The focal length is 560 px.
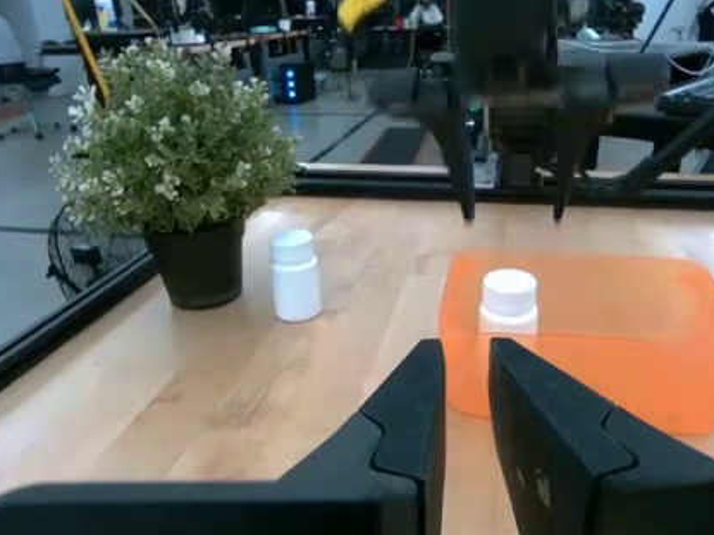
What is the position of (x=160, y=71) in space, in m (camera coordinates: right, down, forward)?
(-0.142, -0.144, 0.420)

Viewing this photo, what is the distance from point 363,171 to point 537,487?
0.75 metres

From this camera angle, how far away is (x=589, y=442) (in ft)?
0.21

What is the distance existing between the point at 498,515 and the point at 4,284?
2418 millimetres

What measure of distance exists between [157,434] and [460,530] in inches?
7.58

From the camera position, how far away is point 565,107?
30.9cm

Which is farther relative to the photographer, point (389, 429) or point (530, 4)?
point (530, 4)

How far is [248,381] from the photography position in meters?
0.40

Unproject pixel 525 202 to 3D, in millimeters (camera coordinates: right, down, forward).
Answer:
(220, -85, 704)

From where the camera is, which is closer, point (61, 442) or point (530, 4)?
point (530, 4)

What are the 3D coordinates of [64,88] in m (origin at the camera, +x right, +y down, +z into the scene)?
(-2.303, -1.422, 4.611)

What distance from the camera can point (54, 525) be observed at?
38 mm

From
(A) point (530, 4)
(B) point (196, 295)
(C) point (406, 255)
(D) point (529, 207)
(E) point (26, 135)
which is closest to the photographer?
(A) point (530, 4)

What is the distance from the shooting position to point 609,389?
0.32m

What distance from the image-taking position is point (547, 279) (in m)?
0.41

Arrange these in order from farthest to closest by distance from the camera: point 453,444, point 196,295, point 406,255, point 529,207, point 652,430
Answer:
point 529,207
point 406,255
point 196,295
point 453,444
point 652,430

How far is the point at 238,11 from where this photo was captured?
3993mm

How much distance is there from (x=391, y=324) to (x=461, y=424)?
0.13 m

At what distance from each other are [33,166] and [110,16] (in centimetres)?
114.0

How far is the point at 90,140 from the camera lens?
0.42 meters

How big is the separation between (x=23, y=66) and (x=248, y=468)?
16.078ft

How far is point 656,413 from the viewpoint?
1.034ft

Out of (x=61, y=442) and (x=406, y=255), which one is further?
(x=406, y=255)
